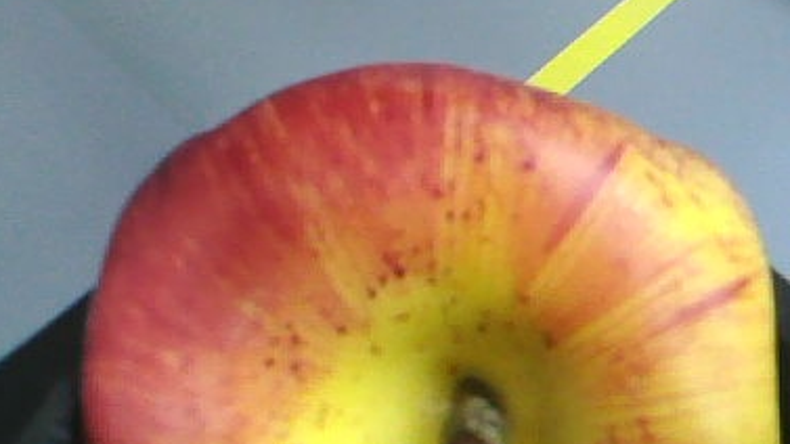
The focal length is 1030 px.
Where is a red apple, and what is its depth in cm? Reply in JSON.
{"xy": [426, 338], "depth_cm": 9.6}
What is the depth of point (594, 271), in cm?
9.4
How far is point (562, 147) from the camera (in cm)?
9.8
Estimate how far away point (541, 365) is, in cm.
9.5
